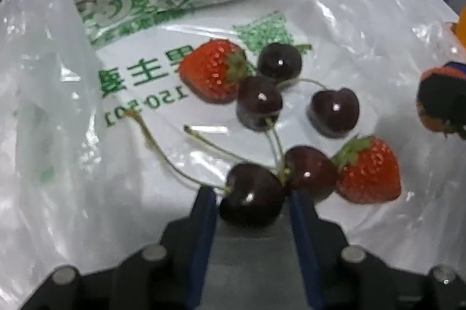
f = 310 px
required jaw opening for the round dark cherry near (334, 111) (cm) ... 3
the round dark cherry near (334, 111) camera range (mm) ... 161
